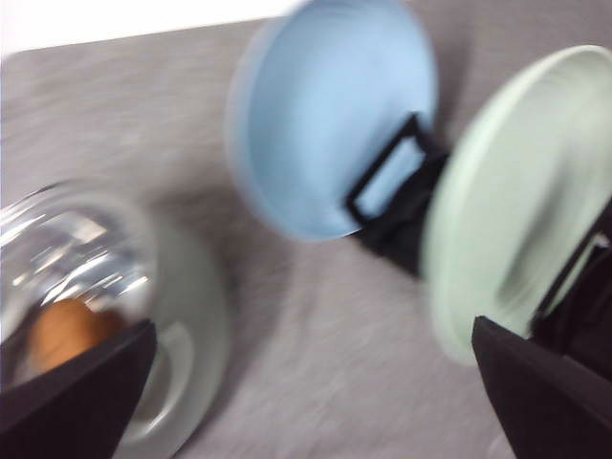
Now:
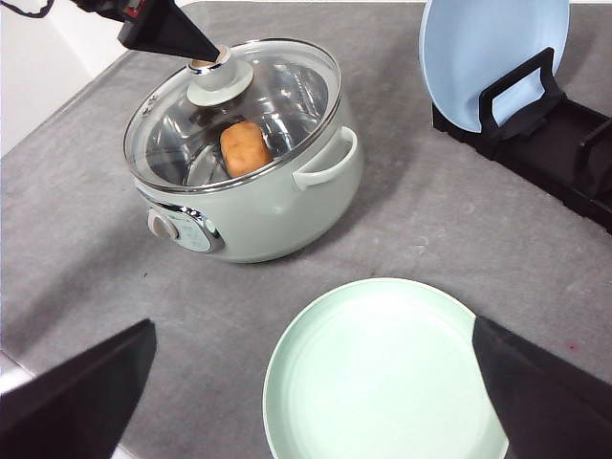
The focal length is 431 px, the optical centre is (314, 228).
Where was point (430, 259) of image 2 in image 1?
[332, 427]
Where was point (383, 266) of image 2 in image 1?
[280, 446]
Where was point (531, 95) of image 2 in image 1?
[406, 162]
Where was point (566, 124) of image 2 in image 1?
hidden
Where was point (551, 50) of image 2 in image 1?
[414, 116]
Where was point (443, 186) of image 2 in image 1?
[330, 308]
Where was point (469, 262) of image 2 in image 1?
[376, 424]
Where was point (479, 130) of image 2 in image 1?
[355, 229]
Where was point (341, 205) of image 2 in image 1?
[208, 389]
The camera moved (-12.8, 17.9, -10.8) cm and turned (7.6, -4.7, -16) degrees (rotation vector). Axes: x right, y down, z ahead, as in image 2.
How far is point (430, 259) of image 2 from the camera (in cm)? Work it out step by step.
In image 1: (332, 427)
Lens distortion: small
Corrected for the turn = (332, 427) rotated by (-7.6, 4.7, 16) degrees = (301, 503)
Shift in y = 503 - 259 = 244 px
Pixels from centre = 503 - 228 = 275 px
Depth = (focal length × move down - pixels from centre × move ahead) / shift = (431 × 17.9 - 275 × (-10.8)) / 244 = (7714.9 - (-2970)) / 244 = 10684.9 / 244 = 43.8 cm
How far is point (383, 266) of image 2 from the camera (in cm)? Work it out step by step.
In image 1: (280, 446)
Lens distortion: small
Corrected for the turn = (280, 446) rotated by (-7.6, 4.7, 16) degrees = (243, 506)
Shift in y = 506 - 266 = 240 px
Pixels from centre = 506 - 228 = 278 px
Depth = (focal length × move down - pixels from centre × move ahead) / shift = (431 × 17.9 - 278 × (-10.8)) / 240 = (7714.9 - (-3002.4)) / 240 = 10717.3 / 240 = 44.7 cm
